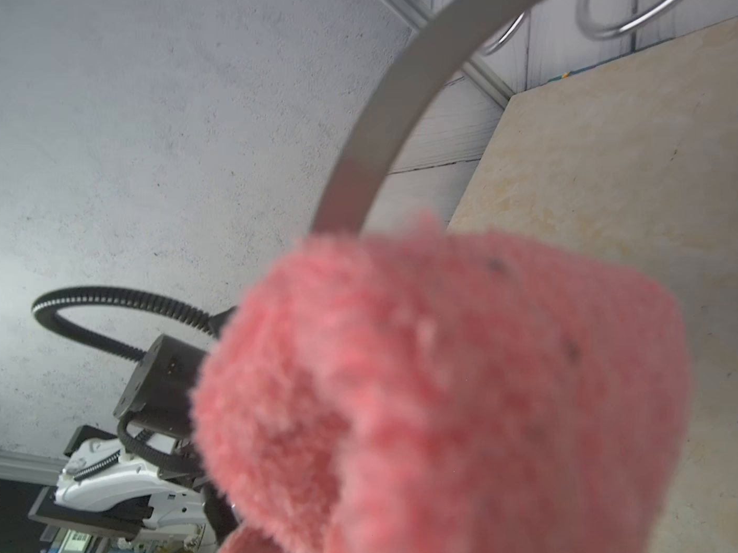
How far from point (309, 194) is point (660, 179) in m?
0.538

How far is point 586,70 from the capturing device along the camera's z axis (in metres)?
0.569

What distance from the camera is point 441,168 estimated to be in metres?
0.746

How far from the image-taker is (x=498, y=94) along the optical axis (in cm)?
72.6

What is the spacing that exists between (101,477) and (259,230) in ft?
1.368

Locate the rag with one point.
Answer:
[444, 405]

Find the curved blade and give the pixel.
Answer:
[389,107]

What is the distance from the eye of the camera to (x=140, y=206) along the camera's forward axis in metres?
0.617

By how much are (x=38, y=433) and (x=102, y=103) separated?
533mm

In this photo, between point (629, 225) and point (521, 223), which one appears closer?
point (629, 225)

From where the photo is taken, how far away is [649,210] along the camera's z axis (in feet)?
1.208

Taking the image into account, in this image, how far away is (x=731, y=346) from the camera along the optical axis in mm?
260

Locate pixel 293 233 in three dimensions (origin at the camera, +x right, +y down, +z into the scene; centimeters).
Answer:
(-14.1, -7.3, 69.6)

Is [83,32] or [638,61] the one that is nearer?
[638,61]

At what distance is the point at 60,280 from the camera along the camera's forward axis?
23.85 inches

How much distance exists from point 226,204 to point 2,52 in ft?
1.021

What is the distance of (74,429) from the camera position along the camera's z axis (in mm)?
658

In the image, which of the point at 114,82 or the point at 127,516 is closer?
the point at 127,516

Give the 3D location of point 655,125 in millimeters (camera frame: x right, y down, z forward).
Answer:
(342, -166, 405)
